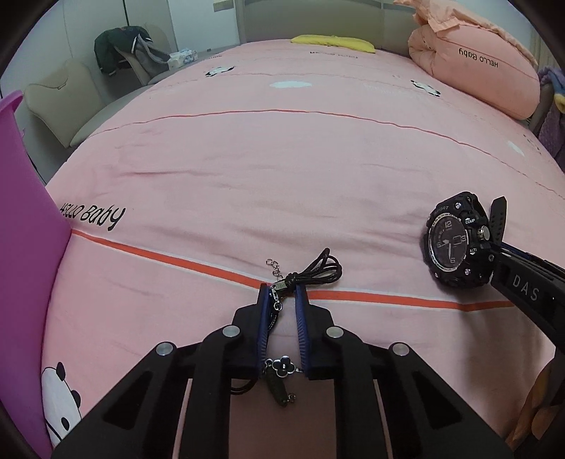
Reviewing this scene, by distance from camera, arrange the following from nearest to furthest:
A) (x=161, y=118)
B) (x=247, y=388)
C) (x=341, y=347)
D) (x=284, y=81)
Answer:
(x=341, y=347) < (x=247, y=388) < (x=161, y=118) < (x=284, y=81)

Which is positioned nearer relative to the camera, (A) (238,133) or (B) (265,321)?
(B) (265,321)

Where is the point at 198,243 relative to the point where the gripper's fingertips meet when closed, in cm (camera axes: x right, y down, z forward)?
(-5.7, -3.0, 0.9)

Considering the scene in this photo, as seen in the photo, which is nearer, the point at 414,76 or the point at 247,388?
the point at 247,388

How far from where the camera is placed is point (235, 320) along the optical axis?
8.7 cm

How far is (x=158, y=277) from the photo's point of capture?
125 mm

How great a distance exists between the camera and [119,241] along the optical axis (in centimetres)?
14.3

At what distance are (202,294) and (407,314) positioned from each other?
123 mm

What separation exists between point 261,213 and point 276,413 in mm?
127

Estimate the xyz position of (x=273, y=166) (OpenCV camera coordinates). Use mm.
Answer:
(-9, -62, 185)

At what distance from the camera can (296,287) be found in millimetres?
115

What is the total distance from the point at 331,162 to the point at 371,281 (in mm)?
117

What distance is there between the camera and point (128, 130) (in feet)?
0.949

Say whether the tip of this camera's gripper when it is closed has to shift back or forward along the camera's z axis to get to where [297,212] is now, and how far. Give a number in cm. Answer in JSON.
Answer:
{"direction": "forward", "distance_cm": 2.2}

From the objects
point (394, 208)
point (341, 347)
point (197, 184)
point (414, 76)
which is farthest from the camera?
point (414, 76)

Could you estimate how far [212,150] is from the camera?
207 millimetres

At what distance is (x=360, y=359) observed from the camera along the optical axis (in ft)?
0.201

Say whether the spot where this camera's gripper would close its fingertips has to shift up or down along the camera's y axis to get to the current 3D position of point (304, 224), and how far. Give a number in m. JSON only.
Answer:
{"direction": "up", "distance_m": 0.043}

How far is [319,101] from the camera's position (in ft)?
0.918

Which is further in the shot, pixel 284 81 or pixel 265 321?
pixel 284 81

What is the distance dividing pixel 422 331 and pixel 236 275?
0.119 meters

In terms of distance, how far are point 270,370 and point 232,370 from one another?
1.50 inches

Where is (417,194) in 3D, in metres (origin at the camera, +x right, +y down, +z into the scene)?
(0.118, -0.037, 0.162)

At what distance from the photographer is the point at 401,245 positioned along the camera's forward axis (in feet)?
0.442

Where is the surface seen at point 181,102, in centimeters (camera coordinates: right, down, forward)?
(-19.7, -25.9, 32.8)

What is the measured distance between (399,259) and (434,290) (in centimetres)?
3.3

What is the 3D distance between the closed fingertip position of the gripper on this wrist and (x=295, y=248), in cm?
2.9
